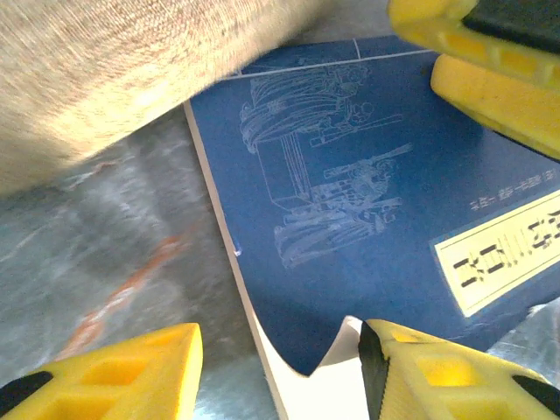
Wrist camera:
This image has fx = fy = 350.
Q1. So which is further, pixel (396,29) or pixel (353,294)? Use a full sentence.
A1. Checking pixel (396,29) against pixel (353,294), the farther from the camera turns out to be pixel (353,294).

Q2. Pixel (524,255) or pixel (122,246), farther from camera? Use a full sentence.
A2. Checking pixel (524,255) against pixel (122,246), the farther from the camera turns out to be pixel (524,255).

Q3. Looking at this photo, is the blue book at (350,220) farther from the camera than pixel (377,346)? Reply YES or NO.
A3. YES

